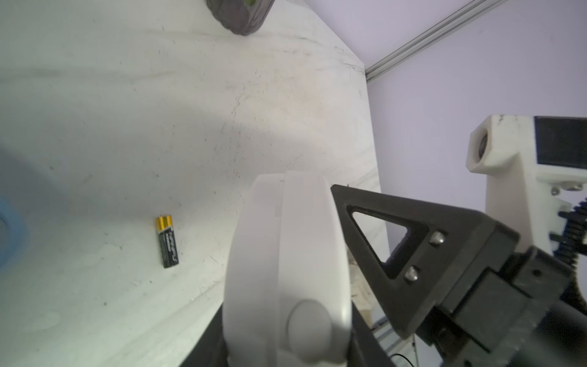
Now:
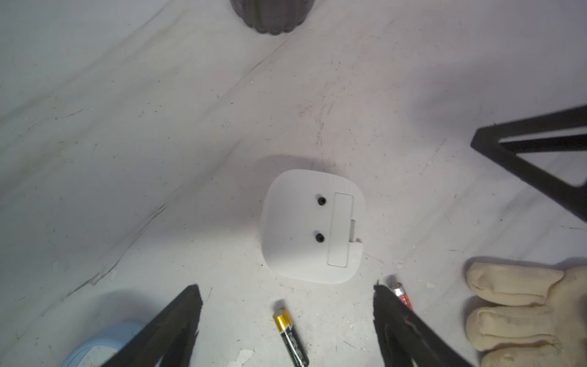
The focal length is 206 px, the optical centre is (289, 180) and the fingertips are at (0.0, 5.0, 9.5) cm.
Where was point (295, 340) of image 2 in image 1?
[173, 240]
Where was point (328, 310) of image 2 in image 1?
[205, 230]
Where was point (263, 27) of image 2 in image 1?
[218, 16]
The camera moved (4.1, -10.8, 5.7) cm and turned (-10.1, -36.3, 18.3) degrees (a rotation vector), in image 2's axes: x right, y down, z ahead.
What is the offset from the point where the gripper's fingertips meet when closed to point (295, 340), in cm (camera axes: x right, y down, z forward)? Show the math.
In image 1: (173, 240)
Lens distortion: small
With the camera's turn undone = (173, 240) rotated by (10.1, 36.3, -18.3) degrees = (329, 207)
Shift in y = 207 - 340 = -133 px
Pixels from centre = 207 - 180 = 27 px
Depth = (focal length * move down - pixels from centre * move ahead) / shift = (206 * (-10.8) - 27 * 5.7) / (-133) = (-2224.8 - 153.9) / (-133) = -2378.7 / (-133) = 17.9 cm
Right of the camera ~ 0.6 cm
Down from the camera ~ 13.1 cm
From the fingertips = (right, down, depth) - fingertips = (0.6, 13.1, 17.9) - (0.0, 5.0, 9.5) = (0.6, 8.1, 8.4) cm
If I closed now, would that point be between the fingertips? no
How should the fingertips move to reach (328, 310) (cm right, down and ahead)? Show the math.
In image 1: (205, 230)
Lens distortion: small
With the camera's turn undone = (205, 230) rotated by (10.1, 36.3, -18.3) degrees = (353, 193)
Shift in y = 193 - 310 = -117 px
Pixels from centre = 193 - 180 = 13 px
Depth = (focal length * move down - pixels from centre * move ahead) / shift = (206 * (-10.8) - 13 * 5.7) / (-117) = (-2224.8 - 74.1) / (-117) = -2298.9 / (-117) = 19.6 cm
Right of the camera ~ 3.8 cm
Down from the camera ~ 11.5 cm
From the fingertips = (right, down, depth) - fingertips = (3.8, 11.5, 19.6) - (0.0, 5.0, 9.5) = (3.8, 6.5, 10.1) cm
If I closed now, would that point be between the fingertips? no
